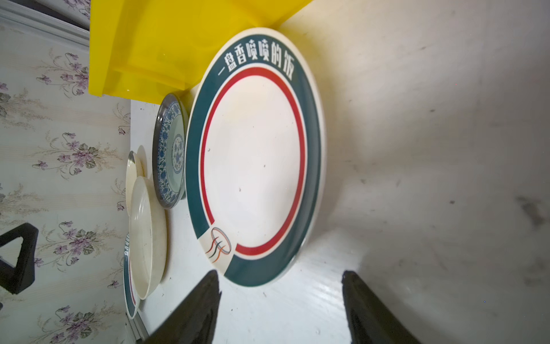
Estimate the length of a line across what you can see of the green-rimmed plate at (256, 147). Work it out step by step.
Actual size ≈ 16.2 cm
Opposite edges: (247, 285), (264, 28)
Size in the image = √((264 − 247)² + (285 − 28)²) = 258 px
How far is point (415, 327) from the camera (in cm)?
8.2
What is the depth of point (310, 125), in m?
0.10
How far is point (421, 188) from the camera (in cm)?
8.2
